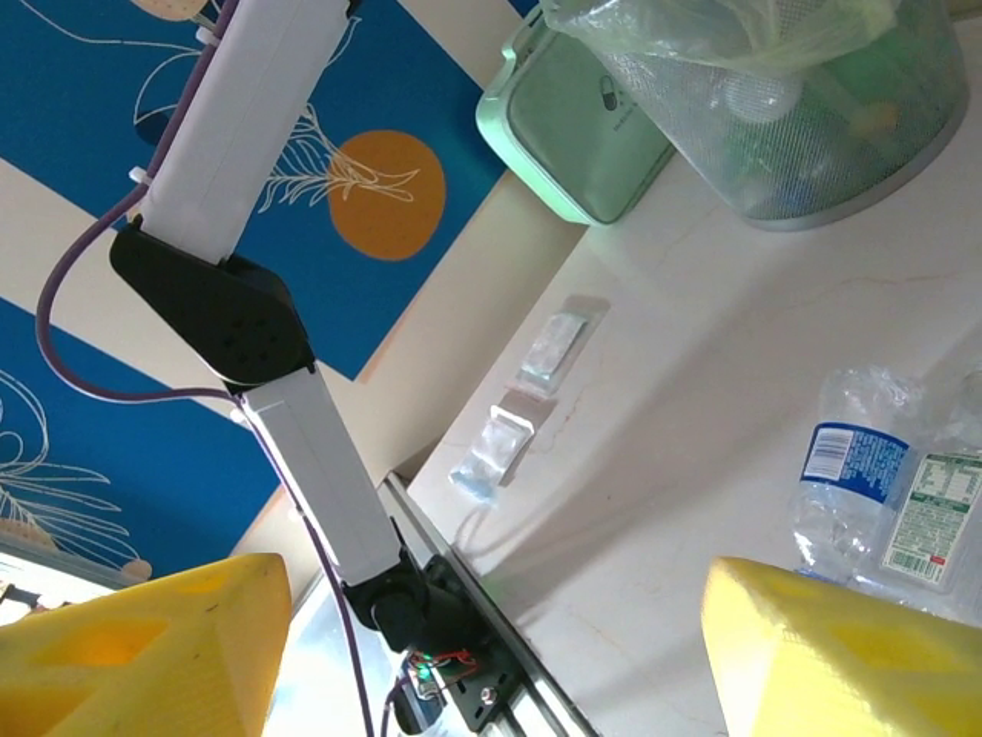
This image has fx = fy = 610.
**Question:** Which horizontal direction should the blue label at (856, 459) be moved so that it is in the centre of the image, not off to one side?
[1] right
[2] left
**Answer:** 2

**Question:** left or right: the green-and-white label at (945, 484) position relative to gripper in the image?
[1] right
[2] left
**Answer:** 1

